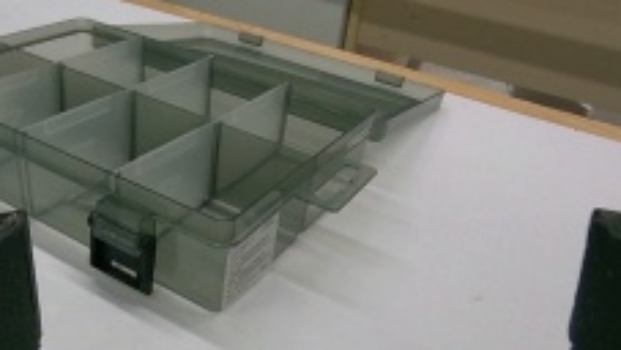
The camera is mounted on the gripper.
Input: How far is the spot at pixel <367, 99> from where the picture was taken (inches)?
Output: The spot at pixel <367, 99> sits 15.8 inches from the camera.
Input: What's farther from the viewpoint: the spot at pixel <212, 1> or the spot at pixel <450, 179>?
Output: Comparing how far the spot at pixel <212, 1> and the spot at pixel <450, 179> are from the camera, the farther is the spot at pixel <212, 1>.
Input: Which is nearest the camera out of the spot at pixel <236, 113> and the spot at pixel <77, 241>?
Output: Of the spot at pixel <236, 113> and the spot at pixel <77, 241>, the lower depth value goes to the spot at pixel <77, 241>.
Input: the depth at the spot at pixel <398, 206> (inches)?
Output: Along the camera's viewing axis, the spot at pixel <398, 206> is 11.5 inches out.
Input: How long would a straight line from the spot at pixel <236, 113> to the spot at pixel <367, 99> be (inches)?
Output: The direct distance between the spot at pixel <236, 113> and the spot at pixel <367, 99> works out to 6.2 inches.
